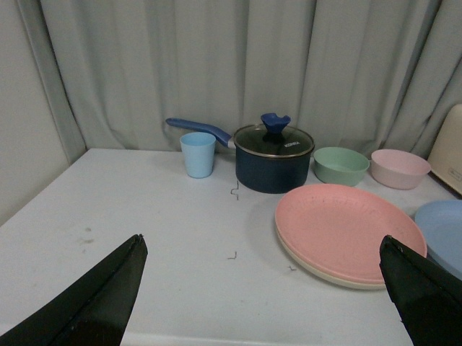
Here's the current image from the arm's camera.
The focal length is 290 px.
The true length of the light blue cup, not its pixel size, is 10.3 centimetres.
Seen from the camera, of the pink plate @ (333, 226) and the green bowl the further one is the green bowl.
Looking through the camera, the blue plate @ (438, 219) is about 51.4 centimetres away.
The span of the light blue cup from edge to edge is 6.2 centimetres.
